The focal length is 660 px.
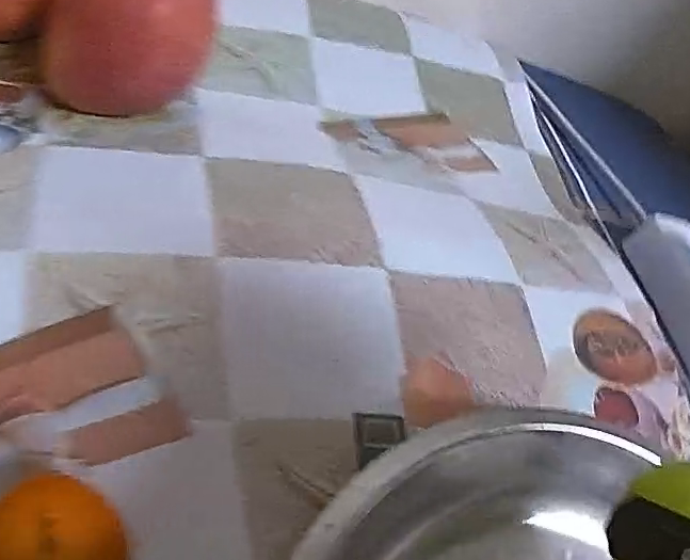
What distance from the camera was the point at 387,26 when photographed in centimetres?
39.7

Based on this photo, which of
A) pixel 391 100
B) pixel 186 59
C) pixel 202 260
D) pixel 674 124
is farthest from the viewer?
pixel 674 124

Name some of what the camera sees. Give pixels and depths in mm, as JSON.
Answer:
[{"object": "metal bowl", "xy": [352, 529], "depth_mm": 162}, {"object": "red apples", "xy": [128, 28], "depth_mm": 236}, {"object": "table", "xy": [288, 273], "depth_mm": 238}]

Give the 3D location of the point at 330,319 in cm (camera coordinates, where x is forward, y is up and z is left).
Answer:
(23.3, -1.4, 0.5)

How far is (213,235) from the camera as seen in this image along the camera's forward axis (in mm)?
237

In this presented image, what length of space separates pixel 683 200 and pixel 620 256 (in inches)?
5.86

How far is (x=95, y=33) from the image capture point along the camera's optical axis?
23.5cm

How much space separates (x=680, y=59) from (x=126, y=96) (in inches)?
18.44

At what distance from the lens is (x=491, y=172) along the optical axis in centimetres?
35.6

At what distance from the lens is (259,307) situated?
22.4cm

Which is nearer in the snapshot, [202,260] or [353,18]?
[202,260]

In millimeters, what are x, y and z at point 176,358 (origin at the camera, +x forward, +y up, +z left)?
(202, -23, 53)

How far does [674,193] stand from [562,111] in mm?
109

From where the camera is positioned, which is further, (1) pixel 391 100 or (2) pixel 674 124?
(2) pixel 674 124

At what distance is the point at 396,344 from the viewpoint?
0.24 m

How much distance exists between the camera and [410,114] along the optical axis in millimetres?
361

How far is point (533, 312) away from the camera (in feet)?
0.90

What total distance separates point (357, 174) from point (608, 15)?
0.31 m
